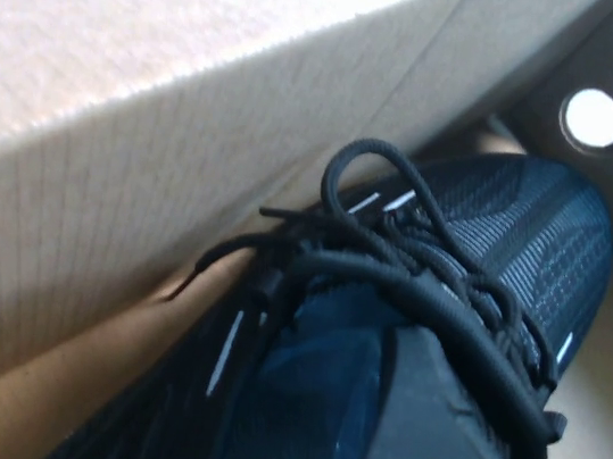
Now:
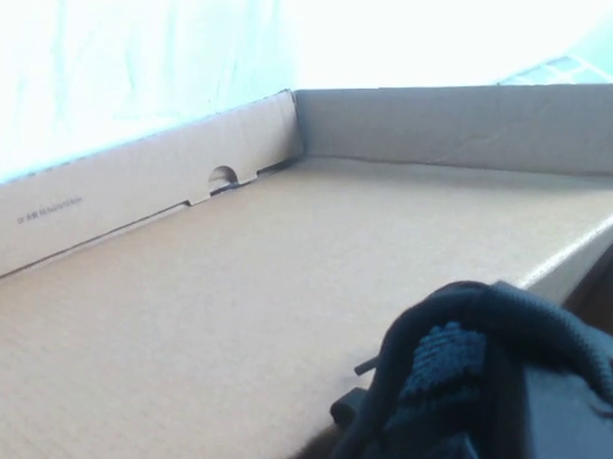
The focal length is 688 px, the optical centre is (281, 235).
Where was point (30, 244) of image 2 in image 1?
out of view
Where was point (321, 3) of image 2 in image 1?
out of view
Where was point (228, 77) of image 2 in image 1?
out of view
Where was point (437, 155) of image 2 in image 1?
out of view
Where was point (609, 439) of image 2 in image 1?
on the gripper
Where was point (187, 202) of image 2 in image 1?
out of view
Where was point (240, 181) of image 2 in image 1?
out of view
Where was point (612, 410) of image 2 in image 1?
on the gripper
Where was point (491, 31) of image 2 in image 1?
out of view
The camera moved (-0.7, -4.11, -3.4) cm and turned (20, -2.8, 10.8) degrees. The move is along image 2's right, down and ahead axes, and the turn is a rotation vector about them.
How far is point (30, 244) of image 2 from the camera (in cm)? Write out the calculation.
In image 1: out of view, so can't triangulate
Estimated depth: about 33.8 cm
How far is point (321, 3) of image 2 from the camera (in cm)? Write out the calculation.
In image 1: out of view, so can't triangulate
Estimated depth: about 40.6 cm
